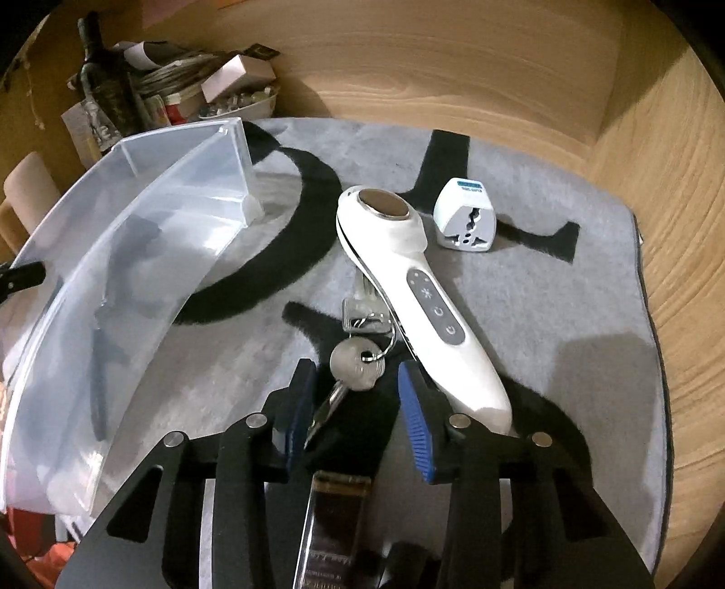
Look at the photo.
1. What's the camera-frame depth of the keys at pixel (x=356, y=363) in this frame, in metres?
Close to 0.126 meters.
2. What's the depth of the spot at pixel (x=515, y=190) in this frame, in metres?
Close to 0.201 meters.
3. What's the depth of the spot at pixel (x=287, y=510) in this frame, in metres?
Close to 0.090 meters.
